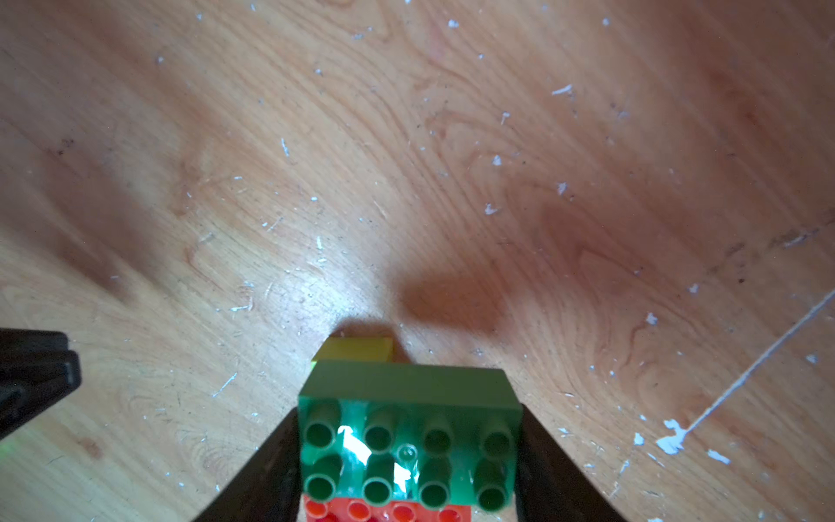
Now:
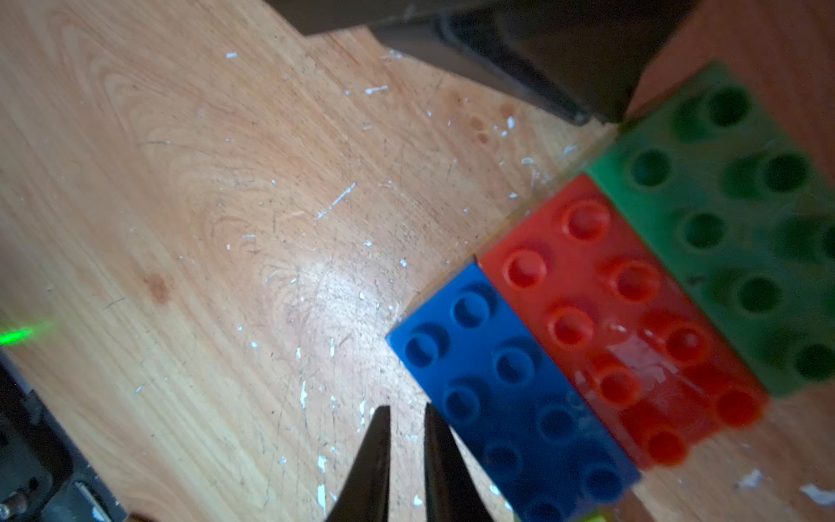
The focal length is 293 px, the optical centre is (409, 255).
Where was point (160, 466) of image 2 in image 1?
out of view
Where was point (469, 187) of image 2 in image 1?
hidden
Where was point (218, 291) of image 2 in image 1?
[144, 449]
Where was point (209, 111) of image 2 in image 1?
[105, 318]
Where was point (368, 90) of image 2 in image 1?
[232, 309]
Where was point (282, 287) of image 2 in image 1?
[194, 445]
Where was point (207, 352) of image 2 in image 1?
[144, 491]
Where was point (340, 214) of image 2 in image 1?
[229, 395]
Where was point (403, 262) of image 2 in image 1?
hidden
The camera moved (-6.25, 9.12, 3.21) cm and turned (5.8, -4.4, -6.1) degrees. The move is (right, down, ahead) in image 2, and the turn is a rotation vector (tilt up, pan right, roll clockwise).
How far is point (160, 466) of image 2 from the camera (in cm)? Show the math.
In image 1: out of view, so can't triangulate
Depth by eye: about 16.1 cm
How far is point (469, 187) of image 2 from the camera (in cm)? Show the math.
In image 1: hidden, so can't triangulate
Depth by eye: about 11.1 cm
